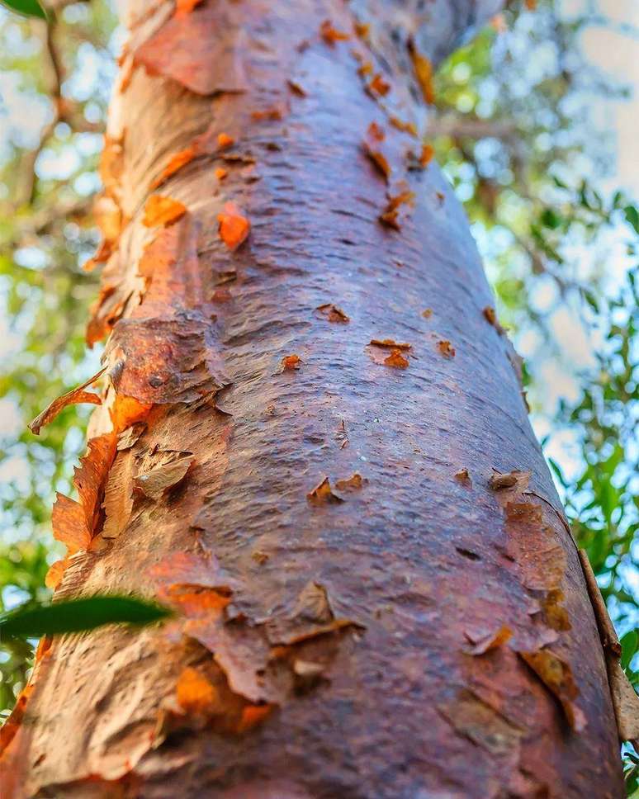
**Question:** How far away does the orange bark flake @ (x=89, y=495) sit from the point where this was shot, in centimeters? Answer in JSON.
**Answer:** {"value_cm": 81.5}

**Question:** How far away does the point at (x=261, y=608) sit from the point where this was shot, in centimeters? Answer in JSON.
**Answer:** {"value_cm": 66.9}

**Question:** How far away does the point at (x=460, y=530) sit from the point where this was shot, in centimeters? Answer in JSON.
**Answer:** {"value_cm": 72.3}

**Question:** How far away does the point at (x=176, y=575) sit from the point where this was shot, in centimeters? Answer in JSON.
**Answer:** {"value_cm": 69.4}

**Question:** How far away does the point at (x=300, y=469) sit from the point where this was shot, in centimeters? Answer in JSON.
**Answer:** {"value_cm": 74.4}

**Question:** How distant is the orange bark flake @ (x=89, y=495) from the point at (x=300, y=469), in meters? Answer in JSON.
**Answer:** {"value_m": 0.162}

